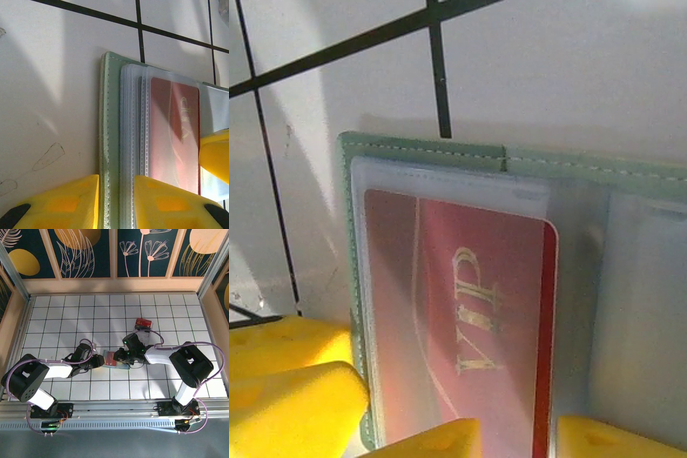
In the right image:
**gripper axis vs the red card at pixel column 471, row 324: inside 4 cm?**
yes

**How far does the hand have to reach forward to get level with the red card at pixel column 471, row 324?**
about 2.5 cm

